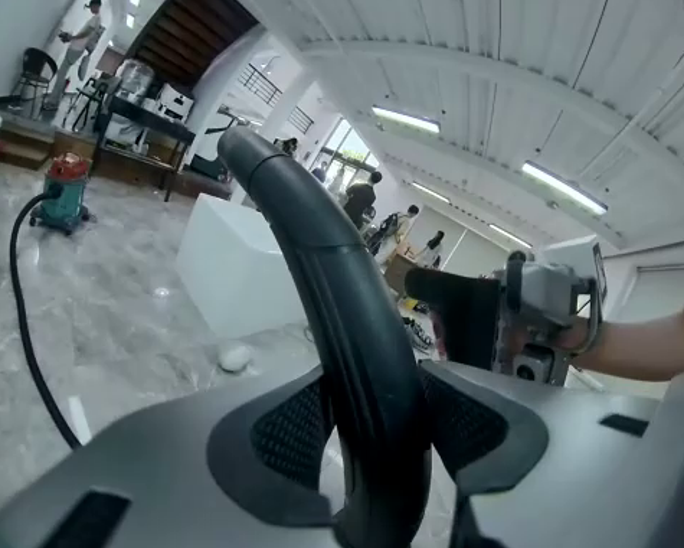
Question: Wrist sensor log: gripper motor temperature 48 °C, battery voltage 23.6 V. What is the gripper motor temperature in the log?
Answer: 48 °C

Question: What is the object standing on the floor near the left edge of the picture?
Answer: It is a vacuum cleaner with a red top, a green body and a black hose.

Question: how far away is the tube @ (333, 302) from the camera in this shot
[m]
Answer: 0.08 metres

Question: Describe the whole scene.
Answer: A wide, tilted view shows a gripper holding a curved black tube, with a person's arm and a second handheld device to the right. Behind them is a large room with a glossy grey floor, a white ceiling with long lights, and a big white block. Several people are standing in the background, and a vacuum cleaner and a dark table with equipment are on the left.

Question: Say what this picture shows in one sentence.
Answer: A gripper holds a thick black tube in a bright, white-walled room with a shiny floor and several people in the background.

